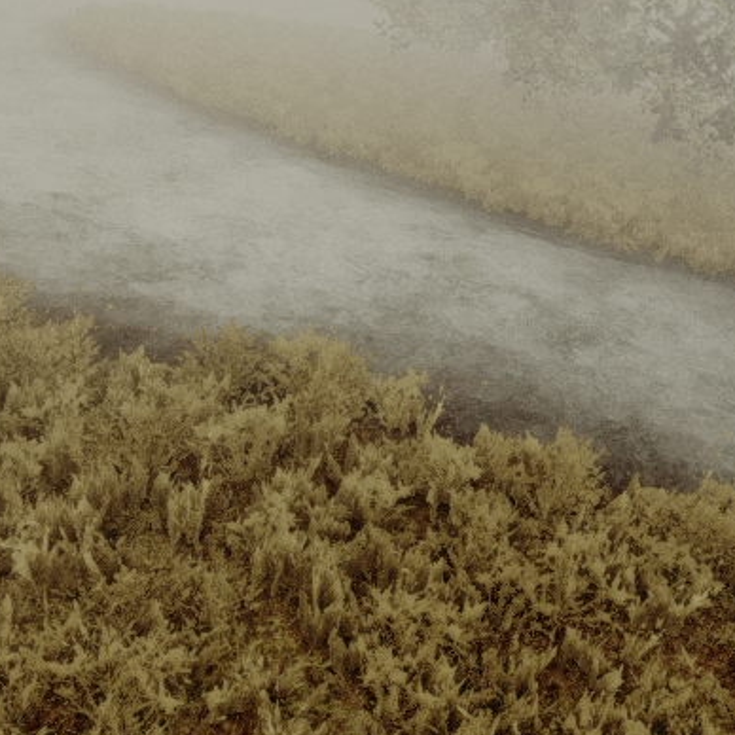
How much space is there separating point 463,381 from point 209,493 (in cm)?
281

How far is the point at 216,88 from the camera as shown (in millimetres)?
13915

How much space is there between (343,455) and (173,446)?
4.31 ft

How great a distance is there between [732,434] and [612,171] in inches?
394

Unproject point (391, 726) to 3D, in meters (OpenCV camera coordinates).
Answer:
(0.15, 1.80, 3.41)

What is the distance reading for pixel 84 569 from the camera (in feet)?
12.3

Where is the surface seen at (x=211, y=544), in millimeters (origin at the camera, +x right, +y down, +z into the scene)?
(-961, 1079, 4169)

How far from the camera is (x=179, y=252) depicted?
765 cm

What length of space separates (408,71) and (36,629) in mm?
22408

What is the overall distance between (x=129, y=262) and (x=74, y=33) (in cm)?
1324

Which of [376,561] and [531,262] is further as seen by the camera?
[531,262]

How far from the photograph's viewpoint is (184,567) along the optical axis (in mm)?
3893

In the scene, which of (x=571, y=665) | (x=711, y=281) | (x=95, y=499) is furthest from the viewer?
(x=711, y=281)

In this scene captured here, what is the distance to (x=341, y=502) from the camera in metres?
4.42

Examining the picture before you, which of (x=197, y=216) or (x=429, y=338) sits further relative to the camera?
(x=197, y=216)

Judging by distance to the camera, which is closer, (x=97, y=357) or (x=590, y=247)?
(x=97, y=357)

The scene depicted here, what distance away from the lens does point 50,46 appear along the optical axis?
1664cm

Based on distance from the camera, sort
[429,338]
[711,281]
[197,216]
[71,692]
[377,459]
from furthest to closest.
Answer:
[711,281] > [197,216] > [429,338] > [377,459] > [71,692]

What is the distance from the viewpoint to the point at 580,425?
577cm

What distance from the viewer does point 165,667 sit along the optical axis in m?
3.25

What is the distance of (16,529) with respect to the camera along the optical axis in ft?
12.7

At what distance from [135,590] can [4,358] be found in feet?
7.67

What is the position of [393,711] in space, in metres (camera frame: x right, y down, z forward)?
(0.15, 1.69, 3.33)
